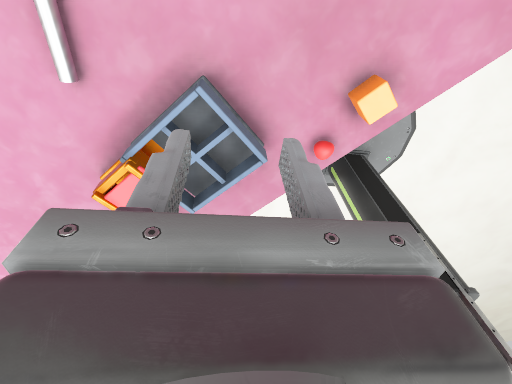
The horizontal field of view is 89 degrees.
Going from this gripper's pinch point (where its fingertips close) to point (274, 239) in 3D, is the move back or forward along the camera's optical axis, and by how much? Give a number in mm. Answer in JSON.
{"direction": "back", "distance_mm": 88}

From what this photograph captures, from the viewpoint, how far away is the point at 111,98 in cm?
34.6

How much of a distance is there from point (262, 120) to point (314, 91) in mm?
82

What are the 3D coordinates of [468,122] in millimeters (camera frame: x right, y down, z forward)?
(1107, -362, 1353)

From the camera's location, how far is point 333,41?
323 millimetres

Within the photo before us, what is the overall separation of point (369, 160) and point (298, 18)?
3.123 ft

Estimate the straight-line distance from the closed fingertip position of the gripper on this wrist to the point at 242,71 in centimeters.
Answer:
21.8

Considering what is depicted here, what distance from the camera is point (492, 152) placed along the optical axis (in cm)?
148.0

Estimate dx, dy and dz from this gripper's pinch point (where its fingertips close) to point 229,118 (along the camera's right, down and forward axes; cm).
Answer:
(-2.0, -6.3, 15.6)

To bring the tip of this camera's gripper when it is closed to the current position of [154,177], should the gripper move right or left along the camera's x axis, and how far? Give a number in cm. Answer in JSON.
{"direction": "left", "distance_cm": 3.1}

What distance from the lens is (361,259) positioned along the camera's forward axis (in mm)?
71

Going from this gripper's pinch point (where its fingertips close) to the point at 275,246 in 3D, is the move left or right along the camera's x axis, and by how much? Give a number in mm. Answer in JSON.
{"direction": "right", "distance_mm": 17}

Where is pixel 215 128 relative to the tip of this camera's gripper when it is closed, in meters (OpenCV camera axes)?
(-0.046, -0.063, 0.208)

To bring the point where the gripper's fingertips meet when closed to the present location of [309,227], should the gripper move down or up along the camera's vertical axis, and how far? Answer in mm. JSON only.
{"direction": "down", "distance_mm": 38}

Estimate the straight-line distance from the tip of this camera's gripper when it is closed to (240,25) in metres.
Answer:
0.223

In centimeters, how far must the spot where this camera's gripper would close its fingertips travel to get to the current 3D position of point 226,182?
22.3

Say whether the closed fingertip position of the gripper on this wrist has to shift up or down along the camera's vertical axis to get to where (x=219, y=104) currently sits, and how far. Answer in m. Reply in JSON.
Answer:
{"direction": "up", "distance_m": 0.079}

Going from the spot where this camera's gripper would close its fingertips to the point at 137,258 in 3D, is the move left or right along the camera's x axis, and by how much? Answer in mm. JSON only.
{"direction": "left", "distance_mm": 17}

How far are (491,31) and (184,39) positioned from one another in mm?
384

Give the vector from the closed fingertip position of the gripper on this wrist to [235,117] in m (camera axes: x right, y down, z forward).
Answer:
(-0.015, -0.071, 0.180)
